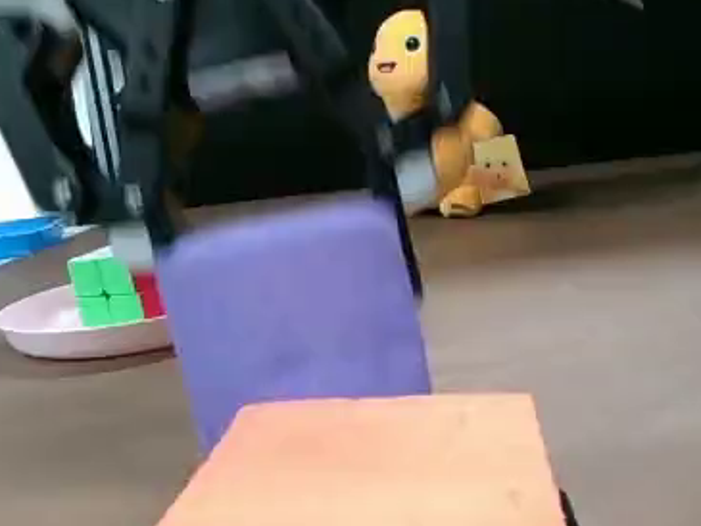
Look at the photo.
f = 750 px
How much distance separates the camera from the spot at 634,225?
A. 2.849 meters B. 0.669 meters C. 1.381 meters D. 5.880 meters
B

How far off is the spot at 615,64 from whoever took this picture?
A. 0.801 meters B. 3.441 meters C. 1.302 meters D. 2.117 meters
C

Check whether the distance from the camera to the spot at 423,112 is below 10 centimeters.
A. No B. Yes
A

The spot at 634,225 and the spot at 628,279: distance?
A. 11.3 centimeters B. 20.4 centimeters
B

